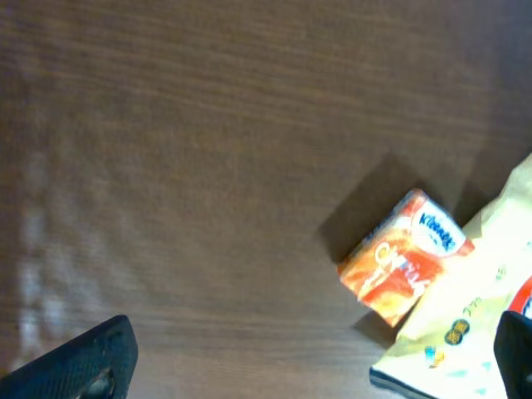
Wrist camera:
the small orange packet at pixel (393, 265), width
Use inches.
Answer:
The width across the small orange packet at pixel (393, 265) works out to 1.9in.
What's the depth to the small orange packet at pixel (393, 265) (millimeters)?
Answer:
The distance from the camera to the small orange packet at pixel (393, 265) is 227mm.
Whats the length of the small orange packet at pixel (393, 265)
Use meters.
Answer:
Along its longest axis, the small orange packet at pixel (393, 265) measures 0.076m.
